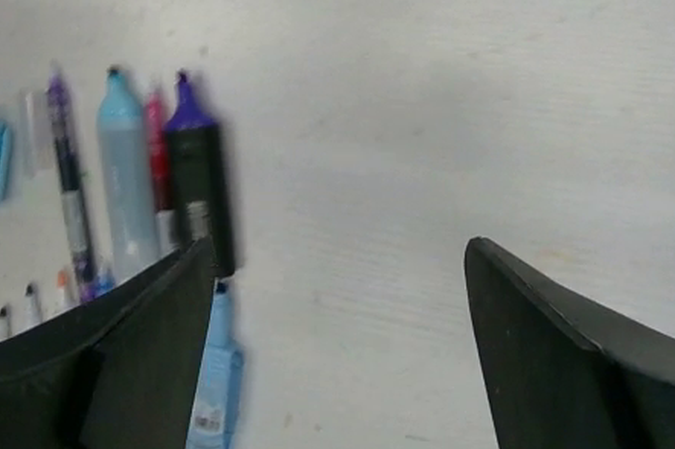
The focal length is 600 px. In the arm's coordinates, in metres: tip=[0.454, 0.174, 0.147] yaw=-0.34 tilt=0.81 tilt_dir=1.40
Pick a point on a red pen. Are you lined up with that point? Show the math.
Red pen: pixel (154, 104)
Going straight down, the gripper lands at: (388, 170)
Offset right in the image ~ -0.111 m
Offset up in the image ~ 0.030 m
Image right, in the arm's axes = (cos(yaw), sin(yaw)) = (cos(-0.34), sin(-0.34)) = (0.943, -0.333)
Image up, in the arm's axes = (-sin(yaw), cos(yaw)) = (0.333, 0.943)
Move = offset right * image right + offset up * image up = -0.111 * (0.943, -0.333) + 0.030 * (0.333, 0.943) = (-0.095, 0.065) m
Goal = tip + move = (0.454, 0.174) + (-0.095, 0.065) = (0.359, 0.239) m
Length of the move = sqrt((-0.095)**2 + 0.065**2) = 0.115 m
Lined up (within 0.02 m)? 0.115 >= 0.02, so no
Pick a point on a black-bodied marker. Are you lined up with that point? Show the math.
Black-bodied marker: pixel (191, 134)
Going straight down, the gripper lands at: (388, 170)
Offset right in the image ~ -0.089 m
Offset up in the image ~ 0.016 m
Image right, in the arm's axes = (cos(yaw), sin(yaw)) = (cos(-0.34), sin(-0.34)) = (0.943, -0.333)
Image up, in the arm's axes = (-sin(yaw), cos(yaw)) = (0.333, 0.943)
Move = offset right * image right + offset up * image up = -0.089 * (0.943, -0.333) + 0.016 * (0.333, 0.943) = (-0.079, 0.045) m
Goal = tip + move = (0.454, 0.174) + (-0.079, 0.045) = (0.375, 0.219) m
Length of the move = sqrt((-0.079)**2 + 0.045**2) = 0.091 m
Lined up (within 0.02 m)? 0.091 >= 0.02, so no
